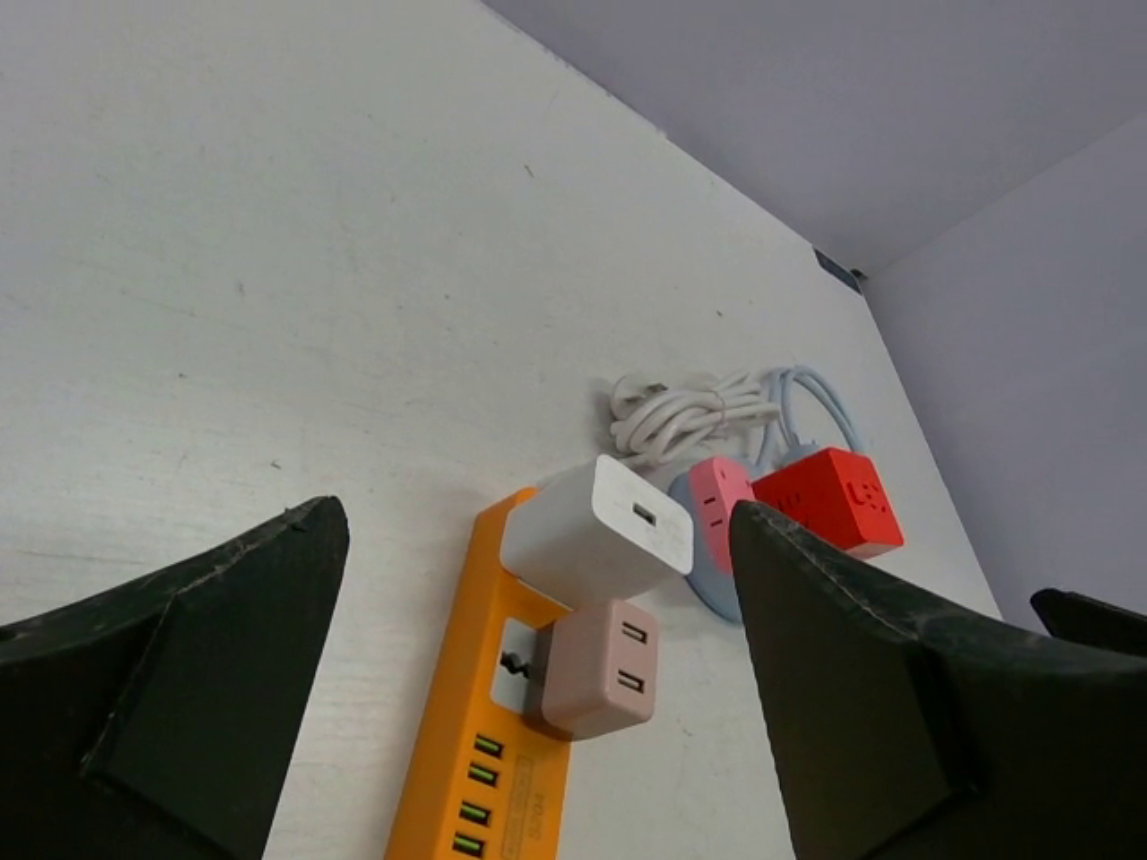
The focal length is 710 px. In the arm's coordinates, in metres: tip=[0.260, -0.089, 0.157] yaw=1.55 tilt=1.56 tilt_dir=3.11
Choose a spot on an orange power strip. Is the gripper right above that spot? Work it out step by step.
Orange power strip: at (484, 792)
Going straight down, the gripper lands at: (266, 684)
Offset right in the picture ≈ 0.071 m
Offset up in the picture ≈ -0.028 m
Picture right, in the arm's axes = (cos(yaw), sin(yaw)) = (cos(1.55), sin(1.55)) = (0.021, 1.000)
Picture up, in the arm's axes = (-sin(yaw), cos(yaw)) = (-1.000, 0.021)
Move = offset right * picture right + offset up * picture up = 0.071 * (0.021, 1.000) + (-0.028) * (-1.000, 0.021) = (0.029, 0.070) m
Goal = tip + move = (0.260, -0.089) + (0.029, 0.070) = (0.289, -0.019) m
Length of the move = sqrt(0.029^2 + 0.070^2) = 0.076 m
Lined up (within 0.02 m)? 0.076 >= 0.02, so no
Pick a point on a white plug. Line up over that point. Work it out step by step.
White plug: at (599, 536)
Going straight down, the gripper lands at: (266, 684)
Offset right in the picture ≈ 0.076 m
Offset up in the picture ≈ 0.050 m
Picture right, in the arm's axes = (cos(yaw), sin(yaw)) = (cos(1.55), sin(1.55)) = (0.021, 1.000)
Picture up, in the arm's axes = (-sin(yaw), cos(yaw)) = (-1.000, 0.021)
Move = offset right * picture right + offset up * picture up = 0.076 * (0.021, 1.000) + 0.050 * (-1.000, 0.021) = (-0.048, 0.077) m
Goal = tip + move = (0.260, -0.089) + (-0.048, 0.077) = (0.212, -0.012) m
Length of the move = sqrt((-0.048)^2 + 0.077^2) = 0.091 m
Lined up already (within 0.02 m)? 0.091 >= 0.02, so no
